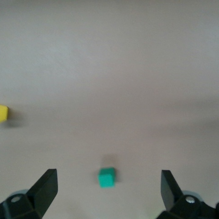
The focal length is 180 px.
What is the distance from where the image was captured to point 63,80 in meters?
0.603

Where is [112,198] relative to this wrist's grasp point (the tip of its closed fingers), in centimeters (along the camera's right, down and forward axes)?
(1.2, 28.5, 51.6)

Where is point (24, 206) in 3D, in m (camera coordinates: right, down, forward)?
(-0.048, 0.055, 0.103)

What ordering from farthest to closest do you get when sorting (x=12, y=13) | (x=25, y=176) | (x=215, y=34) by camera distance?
(x=25, y=176) → (x=12, y=13) → (x=215, y=34)

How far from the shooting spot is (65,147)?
0.657 meters

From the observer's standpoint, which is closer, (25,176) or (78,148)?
(78,148)

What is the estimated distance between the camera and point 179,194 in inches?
4.38

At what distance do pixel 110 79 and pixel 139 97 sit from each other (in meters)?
0.112

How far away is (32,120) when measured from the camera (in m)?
0.651

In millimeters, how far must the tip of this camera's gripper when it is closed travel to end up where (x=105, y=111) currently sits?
446

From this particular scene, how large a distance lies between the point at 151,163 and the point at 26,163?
0.473 meters

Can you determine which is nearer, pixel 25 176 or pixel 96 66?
pixel 96 66

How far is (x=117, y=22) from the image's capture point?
539mm

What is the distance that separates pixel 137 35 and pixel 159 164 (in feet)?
1.456

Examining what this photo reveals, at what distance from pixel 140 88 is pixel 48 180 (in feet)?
1.569

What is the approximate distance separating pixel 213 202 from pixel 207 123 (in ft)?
1.031

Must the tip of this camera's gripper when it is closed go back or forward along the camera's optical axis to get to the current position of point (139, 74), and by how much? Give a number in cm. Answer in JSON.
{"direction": "forward", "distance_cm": 39.9}

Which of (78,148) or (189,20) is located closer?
(189,20)

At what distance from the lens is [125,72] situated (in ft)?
1.865

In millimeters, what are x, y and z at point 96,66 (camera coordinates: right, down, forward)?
(-41, -140, 577)

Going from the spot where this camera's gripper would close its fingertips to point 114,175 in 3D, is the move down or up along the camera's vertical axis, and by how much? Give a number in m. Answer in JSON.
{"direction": "down", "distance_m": 0.180}

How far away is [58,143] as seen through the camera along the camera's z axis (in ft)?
2.157

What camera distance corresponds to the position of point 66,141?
651 mm

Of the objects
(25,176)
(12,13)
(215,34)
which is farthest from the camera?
(25,176)

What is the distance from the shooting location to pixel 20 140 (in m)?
0.676

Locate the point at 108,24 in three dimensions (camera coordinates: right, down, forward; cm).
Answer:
(-0.4, -26.1, 54.4)

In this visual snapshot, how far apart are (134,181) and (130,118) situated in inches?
9.63
